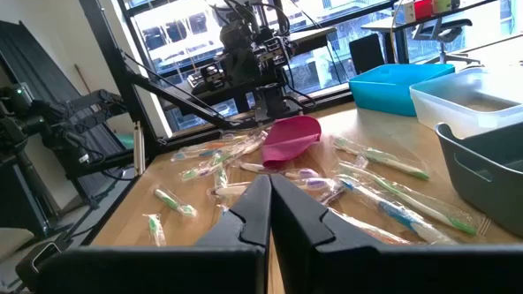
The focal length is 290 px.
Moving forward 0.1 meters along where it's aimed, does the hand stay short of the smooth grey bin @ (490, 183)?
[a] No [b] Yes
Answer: b
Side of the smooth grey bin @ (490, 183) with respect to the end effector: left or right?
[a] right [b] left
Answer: a
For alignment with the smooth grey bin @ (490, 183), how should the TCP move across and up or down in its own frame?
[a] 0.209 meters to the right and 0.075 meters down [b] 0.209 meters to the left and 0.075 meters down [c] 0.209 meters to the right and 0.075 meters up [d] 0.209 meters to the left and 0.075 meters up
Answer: a
